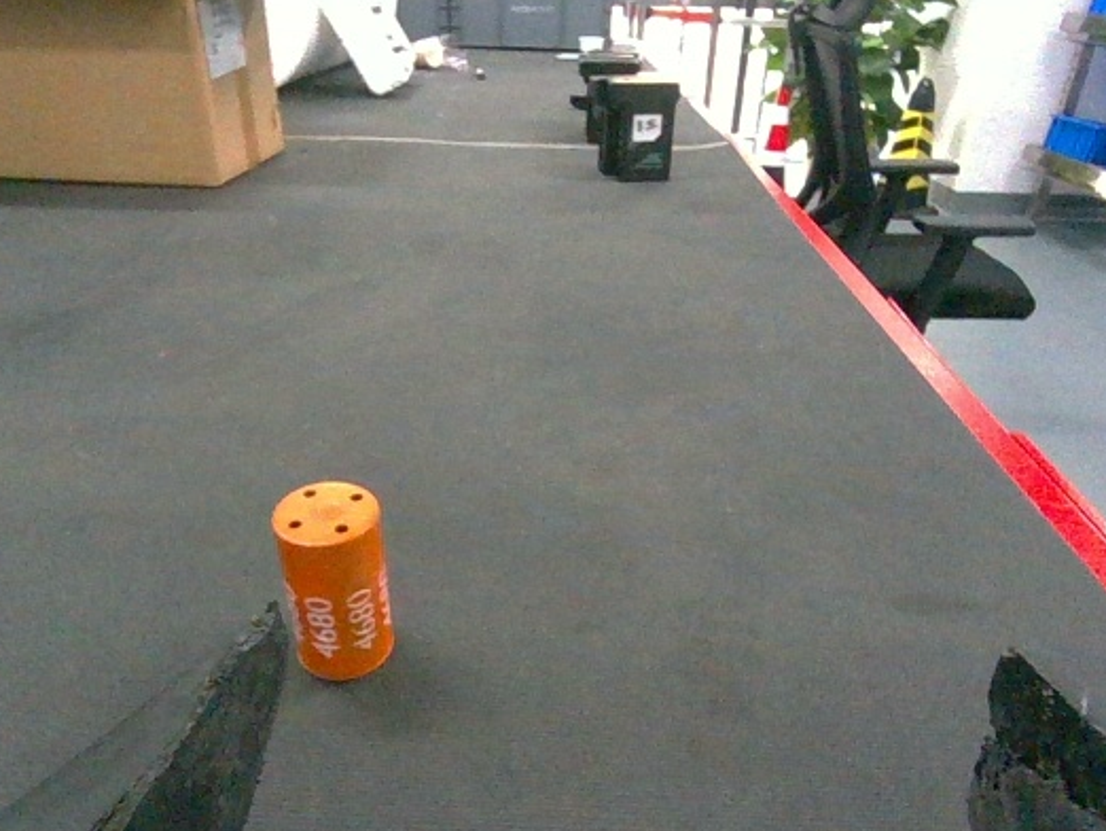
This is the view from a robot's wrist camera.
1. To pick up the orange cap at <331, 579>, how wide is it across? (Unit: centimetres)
Approximately 4.2 centimetres
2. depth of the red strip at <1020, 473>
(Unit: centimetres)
Approximately 56.1 centimetres
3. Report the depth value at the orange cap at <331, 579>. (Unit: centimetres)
Approximately 35.6 centimetres
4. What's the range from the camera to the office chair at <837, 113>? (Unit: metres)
Approximately 1.839 metres
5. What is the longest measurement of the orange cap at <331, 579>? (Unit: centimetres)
Approximately 9.2 centimetres
